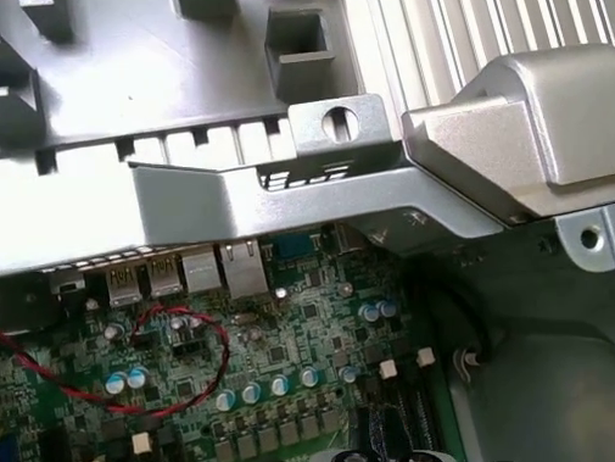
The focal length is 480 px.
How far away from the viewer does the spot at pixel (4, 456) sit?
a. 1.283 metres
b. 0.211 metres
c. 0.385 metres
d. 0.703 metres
b
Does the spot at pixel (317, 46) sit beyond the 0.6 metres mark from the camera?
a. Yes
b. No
b
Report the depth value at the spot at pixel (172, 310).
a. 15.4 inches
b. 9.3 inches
b
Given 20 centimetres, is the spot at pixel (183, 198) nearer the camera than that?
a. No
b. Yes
b
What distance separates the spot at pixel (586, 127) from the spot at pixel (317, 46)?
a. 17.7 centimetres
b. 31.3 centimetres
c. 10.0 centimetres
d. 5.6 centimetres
a
